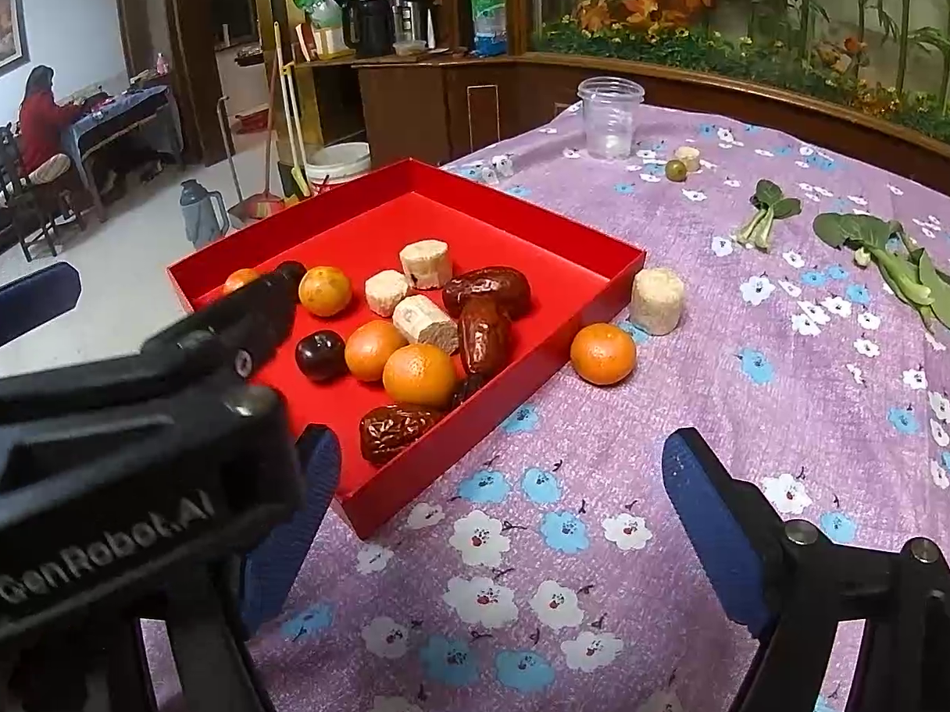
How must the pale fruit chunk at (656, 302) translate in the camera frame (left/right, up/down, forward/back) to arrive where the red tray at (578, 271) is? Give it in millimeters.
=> 37 mm left, 22 mm up and 63 mm forward
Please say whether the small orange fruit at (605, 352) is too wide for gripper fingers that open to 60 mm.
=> Nope
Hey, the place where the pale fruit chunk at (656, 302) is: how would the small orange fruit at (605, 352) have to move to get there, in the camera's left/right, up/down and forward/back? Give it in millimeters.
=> 38 mm right, 25 mm up and 31 mm forward
